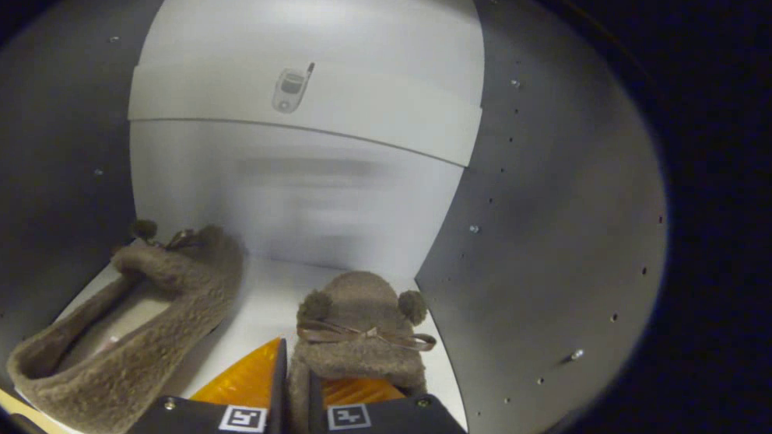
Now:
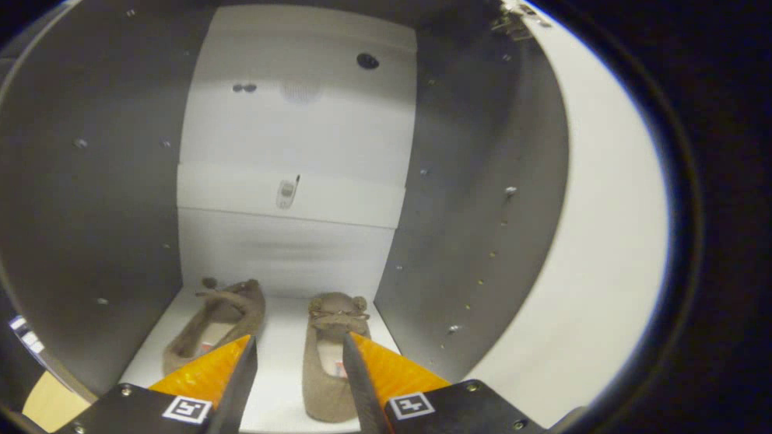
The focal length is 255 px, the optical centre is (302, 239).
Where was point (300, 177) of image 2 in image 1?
[314, 67]
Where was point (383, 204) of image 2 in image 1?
[446, 123]
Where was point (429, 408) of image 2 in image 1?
on the gripper
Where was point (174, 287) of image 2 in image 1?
[120, 237]
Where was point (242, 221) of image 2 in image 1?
[217, 134]
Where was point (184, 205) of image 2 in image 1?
[137, 117]
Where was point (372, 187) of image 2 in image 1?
[430, 94]
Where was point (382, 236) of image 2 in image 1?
[442, 173]
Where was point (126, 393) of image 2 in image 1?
on the gripper
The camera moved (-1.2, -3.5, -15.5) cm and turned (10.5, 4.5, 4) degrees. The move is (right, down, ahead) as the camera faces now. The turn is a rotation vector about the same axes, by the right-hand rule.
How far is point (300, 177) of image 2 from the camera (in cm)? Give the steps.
In image 1: (314, 67)
Lens distortion: too large to triangulate
Estimated depth ≈ 35.5 cm
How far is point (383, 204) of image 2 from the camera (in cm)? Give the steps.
In image 1: (446, 123)
Lens distortion: too large to triangulate
Estimated depth ≈ 37.2 cm
